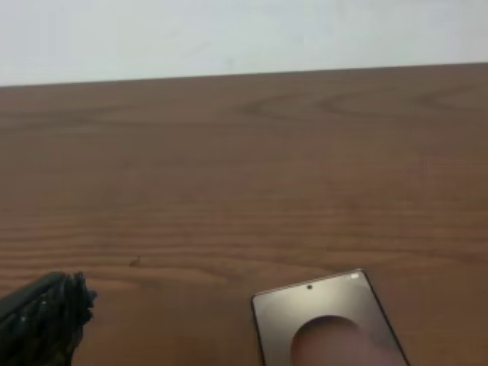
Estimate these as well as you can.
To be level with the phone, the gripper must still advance 123 mm.
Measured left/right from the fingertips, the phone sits 11 mm to the right.
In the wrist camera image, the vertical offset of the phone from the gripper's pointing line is 154 mm down.
